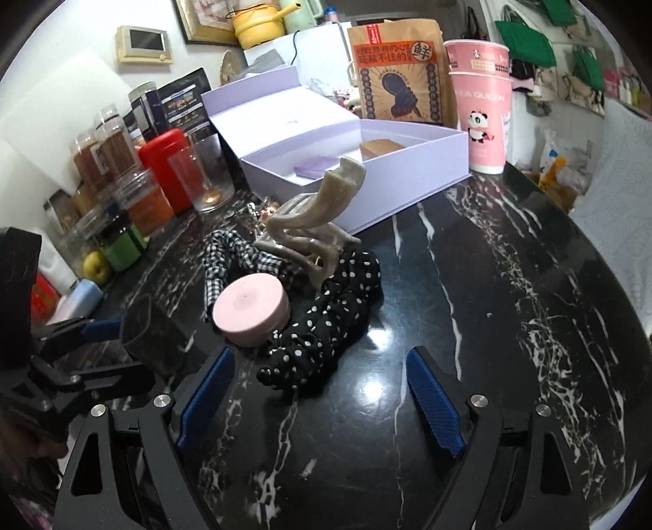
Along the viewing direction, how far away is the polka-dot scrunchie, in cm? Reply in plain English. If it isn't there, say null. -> 12.4 centimeters or so.
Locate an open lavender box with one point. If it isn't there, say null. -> (408,184)
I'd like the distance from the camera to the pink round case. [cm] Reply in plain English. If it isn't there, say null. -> Approximately 14.4 centimeters.
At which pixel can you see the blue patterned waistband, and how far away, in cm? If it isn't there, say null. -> null
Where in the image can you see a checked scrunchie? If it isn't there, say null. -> (228,253)
